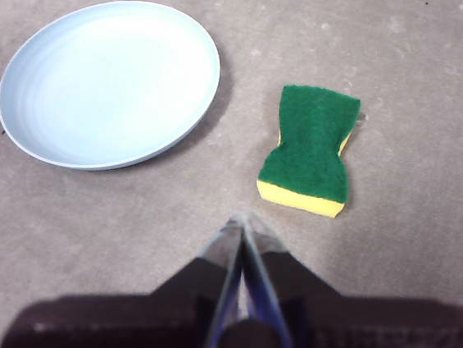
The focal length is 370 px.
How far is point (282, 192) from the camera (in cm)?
28.1
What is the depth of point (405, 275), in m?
0.272
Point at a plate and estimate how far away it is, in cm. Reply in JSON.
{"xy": [111, 83], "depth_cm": 36.7}
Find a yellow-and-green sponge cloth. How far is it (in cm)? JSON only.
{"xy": [303, 176], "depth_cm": 27.8}
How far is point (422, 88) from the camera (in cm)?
36.1
